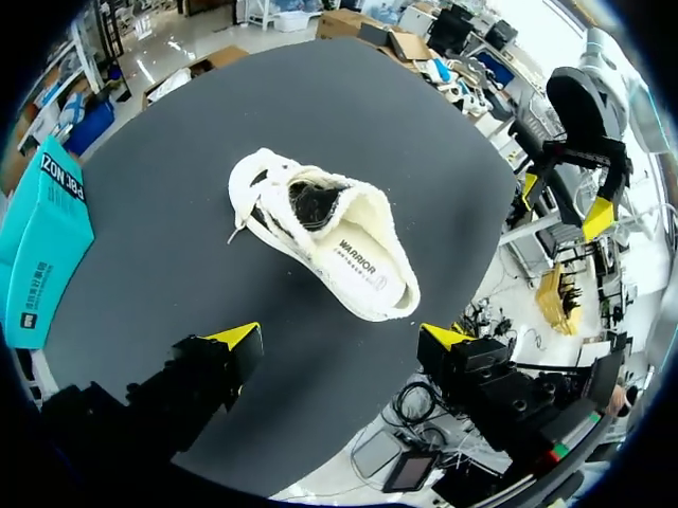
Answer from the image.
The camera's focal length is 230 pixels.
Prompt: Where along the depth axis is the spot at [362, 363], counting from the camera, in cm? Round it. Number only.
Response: 25

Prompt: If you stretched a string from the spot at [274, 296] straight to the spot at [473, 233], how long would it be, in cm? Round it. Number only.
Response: 33

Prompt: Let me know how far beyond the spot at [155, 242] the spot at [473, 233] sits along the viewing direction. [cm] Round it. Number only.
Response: 13

